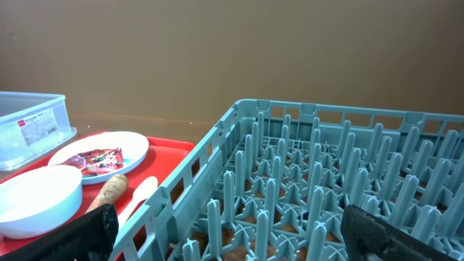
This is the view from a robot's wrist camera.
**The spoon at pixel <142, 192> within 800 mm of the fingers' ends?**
Yes

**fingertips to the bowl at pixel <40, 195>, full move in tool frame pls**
301 mm left, 176 mm down and 218 mm forward

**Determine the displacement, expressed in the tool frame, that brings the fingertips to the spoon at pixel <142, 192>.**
143 mm left, 178 mm down and 230 mm forward

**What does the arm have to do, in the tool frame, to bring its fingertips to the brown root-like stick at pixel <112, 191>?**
182 mm left, 165 mm down and 215 mm forward

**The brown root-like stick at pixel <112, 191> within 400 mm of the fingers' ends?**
Yes

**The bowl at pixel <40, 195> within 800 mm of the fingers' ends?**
Yes

